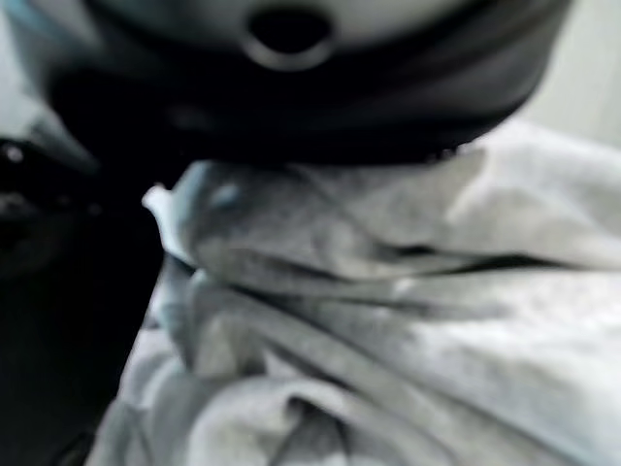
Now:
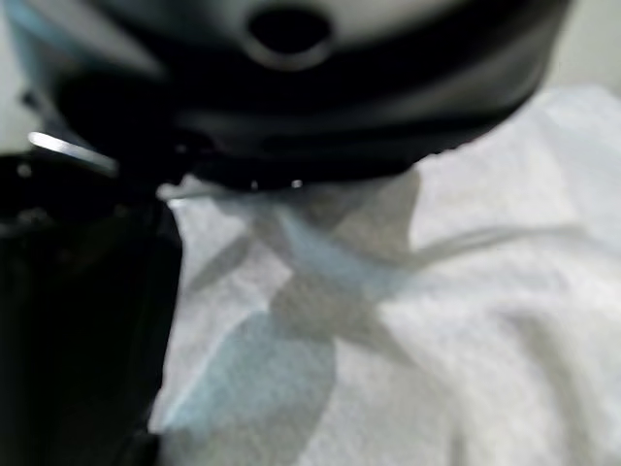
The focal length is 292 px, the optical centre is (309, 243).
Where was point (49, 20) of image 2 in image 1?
on the gripper
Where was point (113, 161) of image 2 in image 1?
on the gripper
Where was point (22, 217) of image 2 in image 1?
on the gripper
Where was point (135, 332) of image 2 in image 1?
on the gripper
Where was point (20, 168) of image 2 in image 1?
on the gripper
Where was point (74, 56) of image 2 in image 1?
on the gripper
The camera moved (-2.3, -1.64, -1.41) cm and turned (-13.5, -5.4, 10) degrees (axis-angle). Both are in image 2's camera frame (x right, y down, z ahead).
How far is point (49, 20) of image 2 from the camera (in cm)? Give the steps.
Same point in image 1: it moves with the camera, so can't triangulate
Depth: about 4.2 cm
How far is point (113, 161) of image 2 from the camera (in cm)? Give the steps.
Same point in image 1: it moves with the camera, so can't triangulate
Depth: about 5.6 cm
